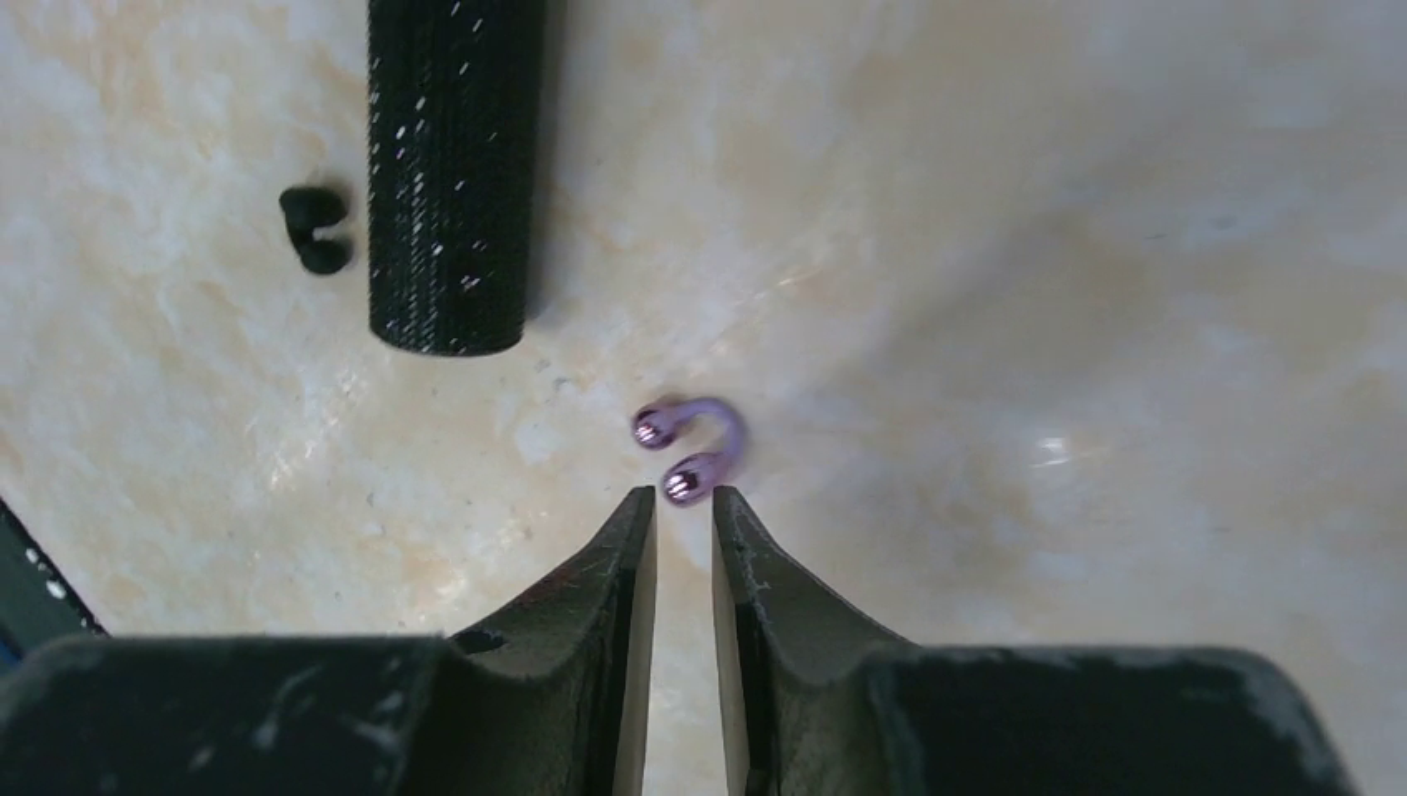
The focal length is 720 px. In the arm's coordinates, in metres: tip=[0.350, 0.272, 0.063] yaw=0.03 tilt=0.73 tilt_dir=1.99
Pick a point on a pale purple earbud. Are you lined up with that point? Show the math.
Pale purple earbud: pixel (691, 480)
Where the gripper would land if lowered straight down: (741, 447)
Gap right in the picture ≈ -0.014 m
Gap up in the picture ≈ -0.011 m
Picture right, in the arm's axes = (cos(yaw), sin(yaw)) = (cos(0.03), sin(0.03)) = (1.000, 0.030)
Picture up, in the arm's axes = (-sin(yaw), cos(yaw)) = (-0.030, 1.000)
Move = gap right · picture right + gap up · picture up = -0.014 · (1.000, 0.030) + (-0.011) · (-0.030, 1.000) = (-0.014, -0.011) m
Goal = tip + move = (0.350, 0.272) + (-0.014, -0.011) = (0.336, 0.261) m
Distance to move = √((-0.014)² + (-0.011)²) = 0.018 m
Lined up (within 0.02 m)? 0.018 < 0.02, so yes
